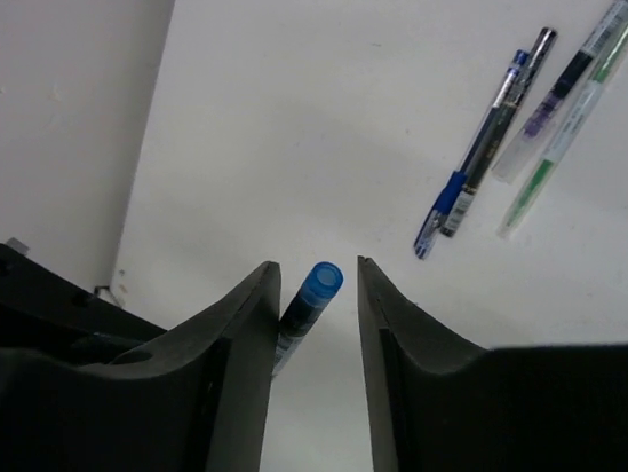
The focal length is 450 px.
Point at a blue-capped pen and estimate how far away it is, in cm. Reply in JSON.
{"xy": [438, 214], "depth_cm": 31.1}
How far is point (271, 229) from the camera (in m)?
0.438
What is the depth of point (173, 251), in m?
0.567
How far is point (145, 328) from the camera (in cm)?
18.5
